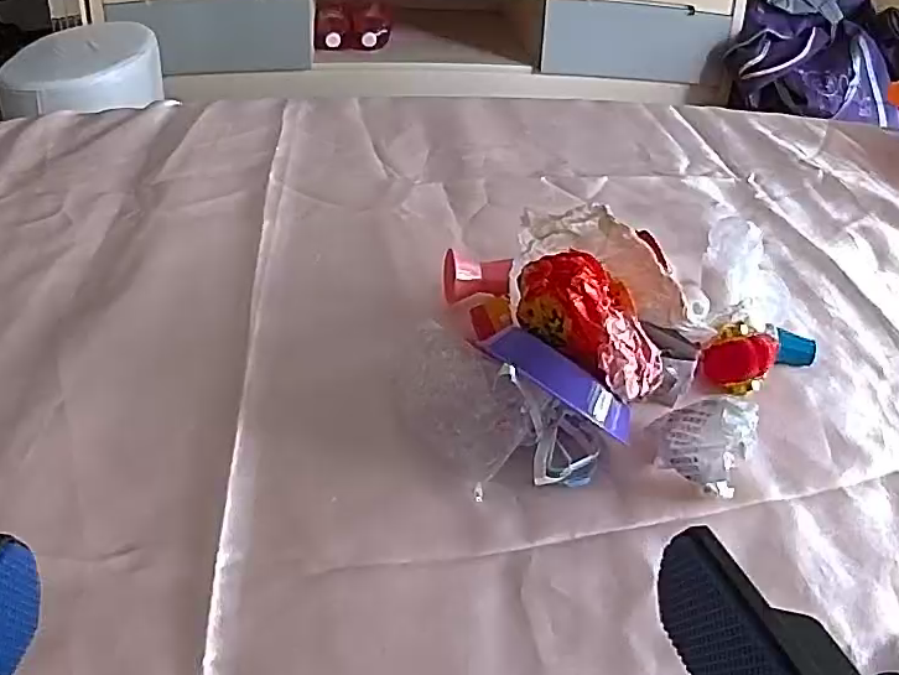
- Need depth of the red wrapper located at (576, 305) from the camera. Answer in m. Round it. Format: JSON
- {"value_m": 0.28}
- How far does the red wrapper located at (576, 305) extend at its longest in m? Round it. Format: JSON
- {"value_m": 0.07}
- If you measured straight from the red wrapper located at (576, 305) to the white stool located at (94, 65) with a ruler, what would you get in m? Round it. Format: JSON
- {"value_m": 1.19}
